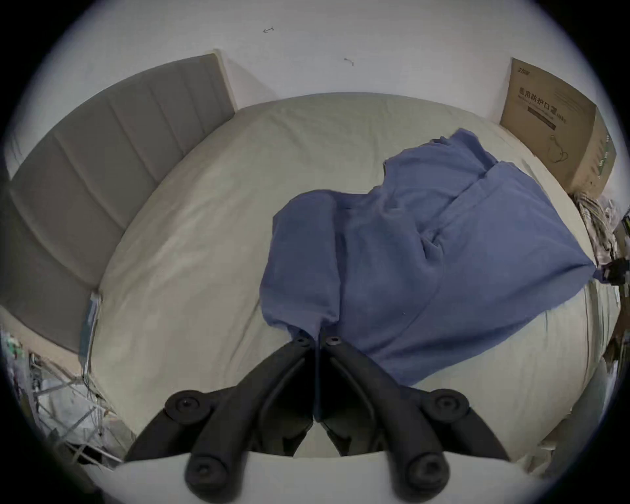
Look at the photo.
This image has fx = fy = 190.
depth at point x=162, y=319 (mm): 164
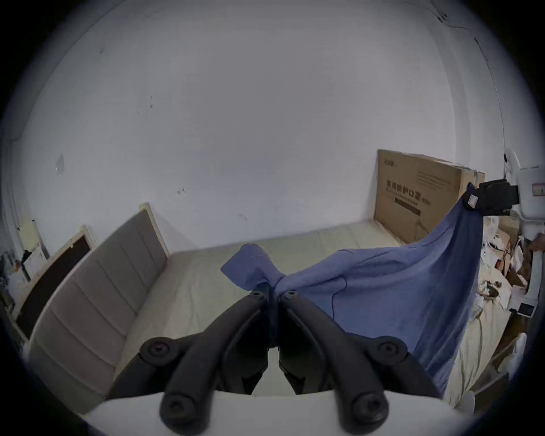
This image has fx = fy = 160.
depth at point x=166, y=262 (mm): 875
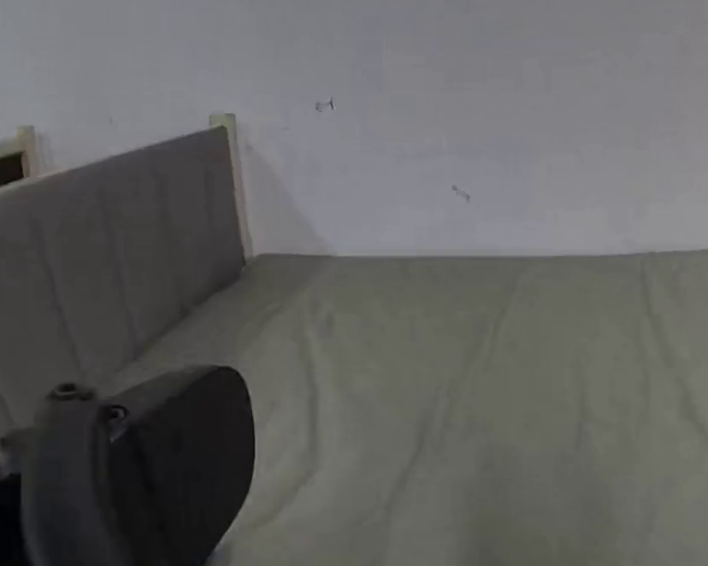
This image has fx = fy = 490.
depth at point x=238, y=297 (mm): 1118
